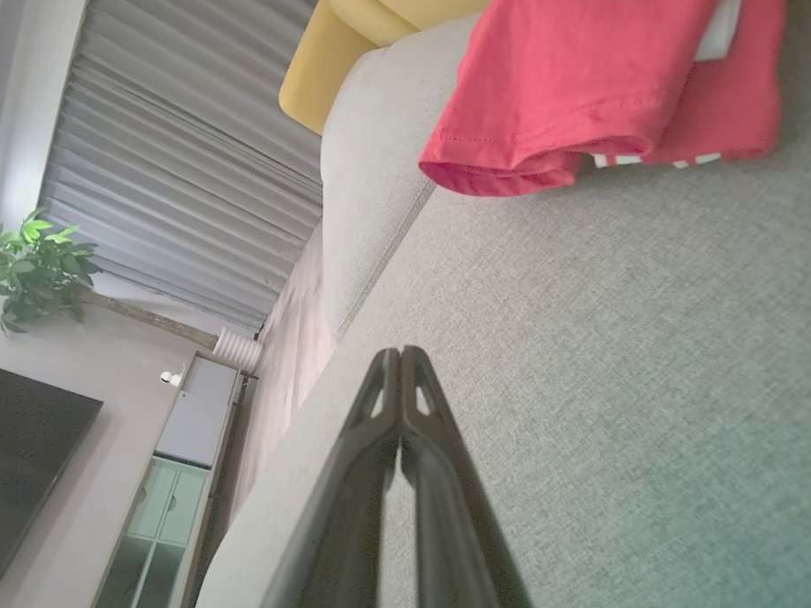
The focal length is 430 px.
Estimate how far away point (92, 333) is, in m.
3.148
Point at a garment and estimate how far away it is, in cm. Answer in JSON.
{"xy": [590, 72], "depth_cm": 16.0}
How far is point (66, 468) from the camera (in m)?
2.288
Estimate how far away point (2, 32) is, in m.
2.645
